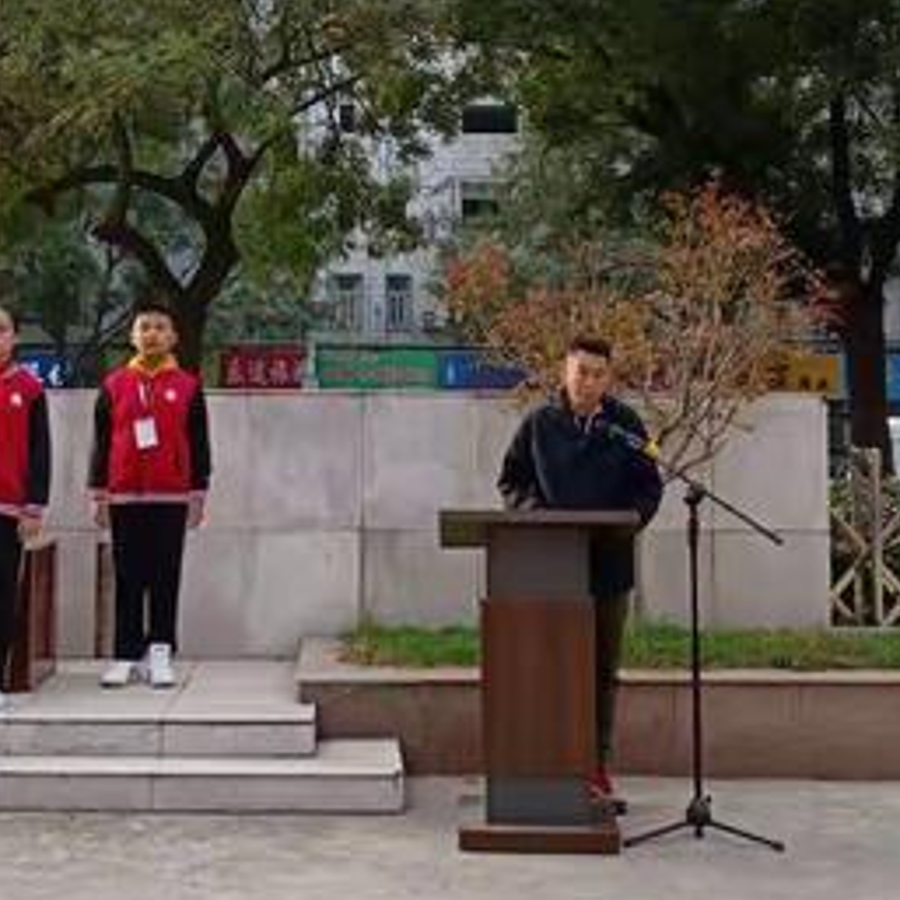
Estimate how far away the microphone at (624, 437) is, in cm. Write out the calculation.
Opposite edges: (593, 416), (661, 456)
Physical size parallel to the image plane ~ 30.5 cm
Size in pixels = sqrt((661 - 593)**2 + (456 - 416)**2) = 79 px
Focal length ~ 1980 px
Distance = focal length * physical size / size in pixels = 1980 * 30.5 / 79 = 764.4 cm
